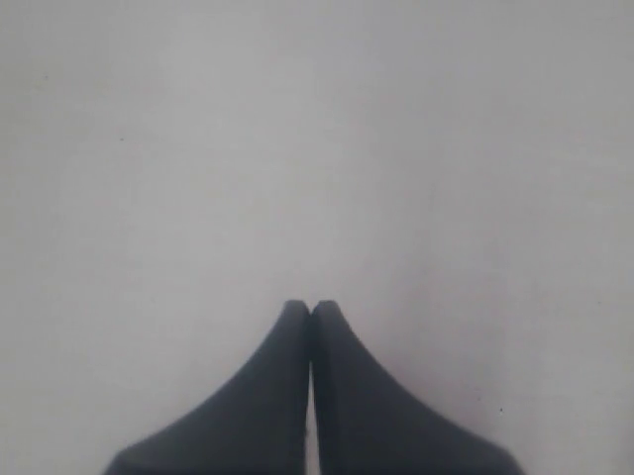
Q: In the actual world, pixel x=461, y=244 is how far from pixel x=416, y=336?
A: 6.0 centimetres
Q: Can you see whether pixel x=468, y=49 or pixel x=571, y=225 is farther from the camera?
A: Pixel x=468, y=49
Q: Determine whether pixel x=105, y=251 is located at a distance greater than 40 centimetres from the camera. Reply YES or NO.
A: NO
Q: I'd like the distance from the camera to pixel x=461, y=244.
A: 28.5 centimetres
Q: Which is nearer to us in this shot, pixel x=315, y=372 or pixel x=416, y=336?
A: Pixel x=315, y=372
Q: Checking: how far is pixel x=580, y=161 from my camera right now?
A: 29.8 centimetres
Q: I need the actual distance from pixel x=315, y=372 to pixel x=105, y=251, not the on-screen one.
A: 23.7 centimetres
